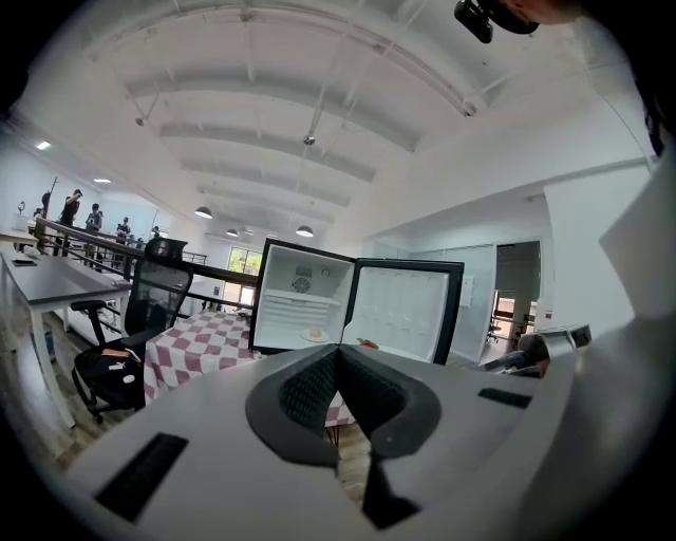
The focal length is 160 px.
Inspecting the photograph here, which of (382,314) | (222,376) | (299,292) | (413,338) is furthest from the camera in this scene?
(299,292)

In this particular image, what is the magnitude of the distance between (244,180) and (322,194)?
7.723ft

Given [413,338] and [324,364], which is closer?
[324,364]

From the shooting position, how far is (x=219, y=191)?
4.241 m

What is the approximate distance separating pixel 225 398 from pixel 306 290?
2.668 feet

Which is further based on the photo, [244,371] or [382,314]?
[382,314]

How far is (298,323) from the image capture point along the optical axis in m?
0.825

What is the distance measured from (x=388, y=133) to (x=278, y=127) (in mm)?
2117

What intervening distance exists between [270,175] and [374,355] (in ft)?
16.369

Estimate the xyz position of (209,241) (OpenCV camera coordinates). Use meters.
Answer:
(-4.949, -1.066, 5.138)

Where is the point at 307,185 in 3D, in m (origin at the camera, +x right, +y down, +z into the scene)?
(-0.853, -2.384, 4.191)

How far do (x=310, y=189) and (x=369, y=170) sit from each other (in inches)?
70.49

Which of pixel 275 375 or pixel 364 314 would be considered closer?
pixel 275 375

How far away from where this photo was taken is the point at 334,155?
3.190 metres

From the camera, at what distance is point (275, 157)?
3266 mm

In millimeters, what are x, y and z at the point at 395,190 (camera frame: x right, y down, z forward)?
(1145, -1558, 2878)

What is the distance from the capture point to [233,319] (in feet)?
2.833

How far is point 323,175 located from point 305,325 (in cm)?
404.0

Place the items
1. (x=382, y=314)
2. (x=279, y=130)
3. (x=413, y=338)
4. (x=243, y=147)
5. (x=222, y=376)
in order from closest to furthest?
1. (x=222, y=376)
2. (x=413, y=338)
3. (x=382, y=314)
4. (x=279, y=130)
5. (x=243, y=147)

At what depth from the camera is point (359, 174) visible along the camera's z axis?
362.4 cm

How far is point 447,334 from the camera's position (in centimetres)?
38.0

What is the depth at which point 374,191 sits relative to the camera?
11.949 feet

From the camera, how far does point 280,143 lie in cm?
290.6
